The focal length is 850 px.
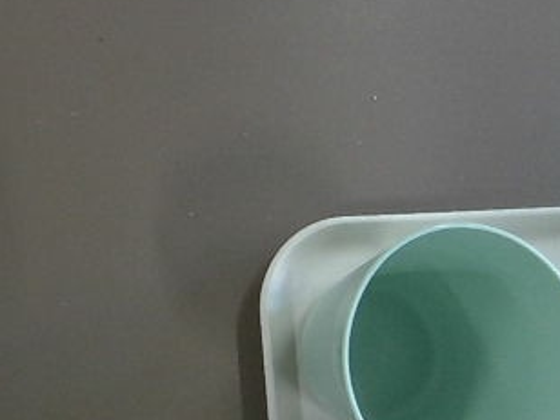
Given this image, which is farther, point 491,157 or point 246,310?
point 491,157

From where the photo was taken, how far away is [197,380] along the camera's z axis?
316 millimetres

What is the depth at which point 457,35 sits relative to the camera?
361 millimetres

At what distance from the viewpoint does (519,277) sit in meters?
0.274

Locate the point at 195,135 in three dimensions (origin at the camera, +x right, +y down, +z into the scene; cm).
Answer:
(-3.3, -2.9, 32.9)

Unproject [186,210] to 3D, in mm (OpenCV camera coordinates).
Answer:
(-36, 0, 324)

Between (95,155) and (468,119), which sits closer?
(95,155)

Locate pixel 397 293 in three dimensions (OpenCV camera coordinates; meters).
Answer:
(0.044, 0.031, 0.331)

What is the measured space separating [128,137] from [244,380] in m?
0.102

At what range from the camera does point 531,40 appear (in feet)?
1.212

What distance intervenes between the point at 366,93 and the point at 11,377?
177 millimetres

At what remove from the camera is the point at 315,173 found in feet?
1.110

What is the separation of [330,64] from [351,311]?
0.441 ft

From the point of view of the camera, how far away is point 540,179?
36.1 cm

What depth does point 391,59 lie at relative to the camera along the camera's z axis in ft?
1.158

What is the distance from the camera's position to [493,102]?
0.361m

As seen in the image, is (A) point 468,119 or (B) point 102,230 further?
(A) point 468,119

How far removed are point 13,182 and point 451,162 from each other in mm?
174

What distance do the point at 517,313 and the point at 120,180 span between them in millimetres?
147

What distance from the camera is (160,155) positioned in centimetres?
32.4

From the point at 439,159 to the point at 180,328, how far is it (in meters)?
0.125
